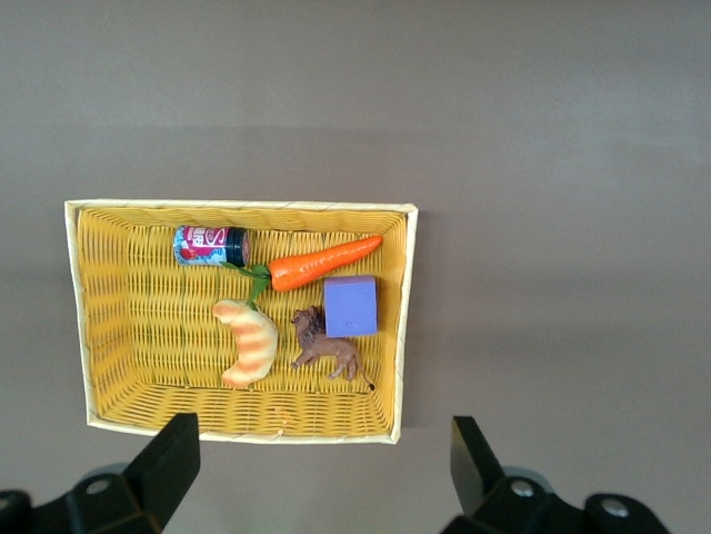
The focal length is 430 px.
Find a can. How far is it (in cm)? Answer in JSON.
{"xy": [198, 245], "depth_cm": 49.5}
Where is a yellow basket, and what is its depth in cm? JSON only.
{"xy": [157, 350], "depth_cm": 57.3}
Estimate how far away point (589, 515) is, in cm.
9.6
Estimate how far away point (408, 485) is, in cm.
61.3
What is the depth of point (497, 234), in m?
0.546
